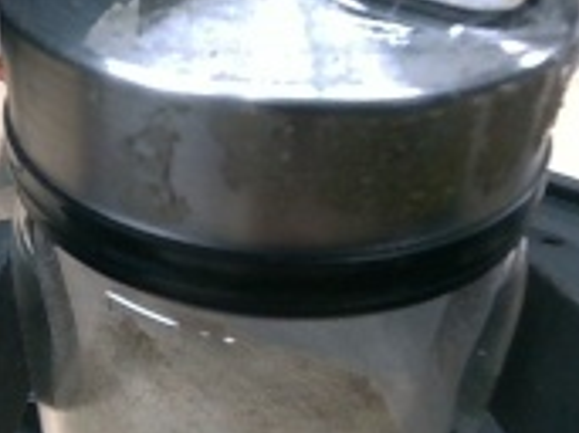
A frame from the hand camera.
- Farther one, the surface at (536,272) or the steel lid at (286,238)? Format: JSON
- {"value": "surface at (536,272)"}
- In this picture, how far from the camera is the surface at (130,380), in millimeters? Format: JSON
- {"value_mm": 65}
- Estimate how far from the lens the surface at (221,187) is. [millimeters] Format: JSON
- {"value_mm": 54}
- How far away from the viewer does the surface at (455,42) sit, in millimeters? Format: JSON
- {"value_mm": 58}
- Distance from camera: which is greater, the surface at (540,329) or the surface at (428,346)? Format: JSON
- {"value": "surface at (540,329)"}
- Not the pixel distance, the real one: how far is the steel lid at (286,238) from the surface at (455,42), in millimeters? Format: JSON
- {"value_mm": 19}
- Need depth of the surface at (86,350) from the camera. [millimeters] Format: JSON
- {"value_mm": 66}
